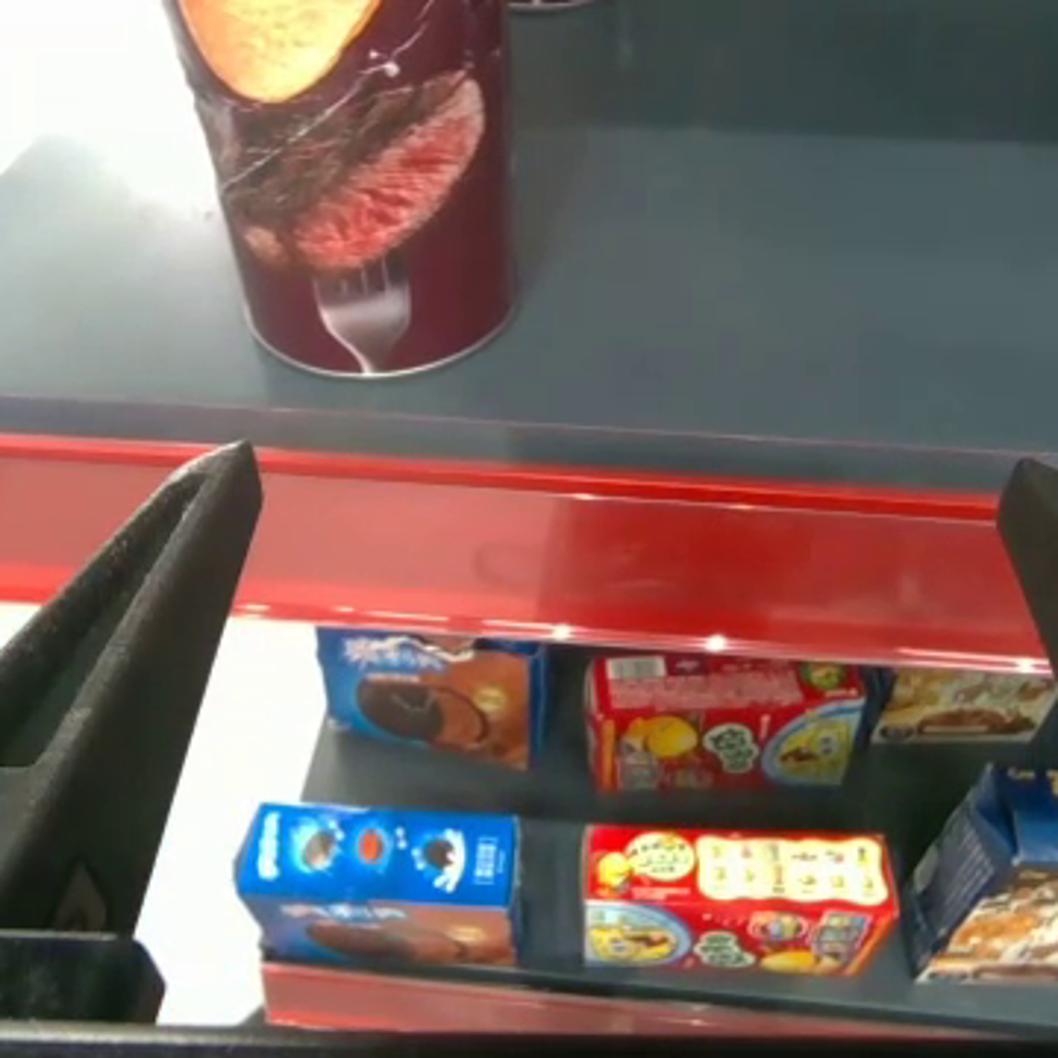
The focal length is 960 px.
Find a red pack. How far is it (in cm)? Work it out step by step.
Pixel: (706, 721)
Endpoints: (589, 721), (862, 721)
Size in pixels = 862 - 589 = 273 px
Real size: about 16.0 cm
Distance = focal length * real size / size in pixels = 960 * 16.0 / 273 = 56.3 cm
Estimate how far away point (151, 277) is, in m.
0.255
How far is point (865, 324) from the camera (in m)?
0.236
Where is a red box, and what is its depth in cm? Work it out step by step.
Pixel: (706, 897)
Endpoints: (585, 896), (894, 905)
Size in pixels = sqrt((894 - 585)^2 + (905 - 896)^2) = 309 px
Real size: about 15.5 cm
Distance = focal length * real size / size in pixels = 960 * 15.5 / 309 = 48.2 cm
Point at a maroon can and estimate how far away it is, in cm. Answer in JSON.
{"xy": [348, 86], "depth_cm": 17.8}
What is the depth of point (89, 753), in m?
0.081
